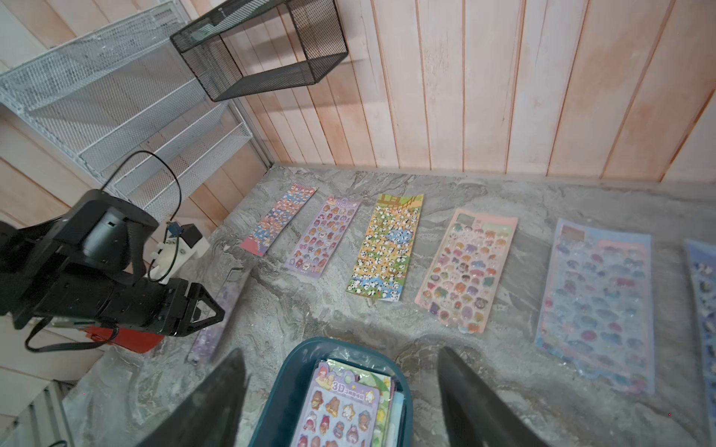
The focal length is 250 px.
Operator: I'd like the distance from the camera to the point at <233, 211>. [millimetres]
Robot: 766 millimetres or so.
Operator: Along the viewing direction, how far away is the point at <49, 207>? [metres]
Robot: 0.507 metres from the camera.
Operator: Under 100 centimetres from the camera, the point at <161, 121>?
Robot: yes
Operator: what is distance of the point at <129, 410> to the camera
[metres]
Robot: The camera is 0.443 metres from the point at <129, 410>.
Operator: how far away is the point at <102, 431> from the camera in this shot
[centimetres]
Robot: That's 43.3 centimetres.
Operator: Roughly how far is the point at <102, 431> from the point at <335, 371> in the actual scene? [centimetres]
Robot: approx 44.6 centimetres
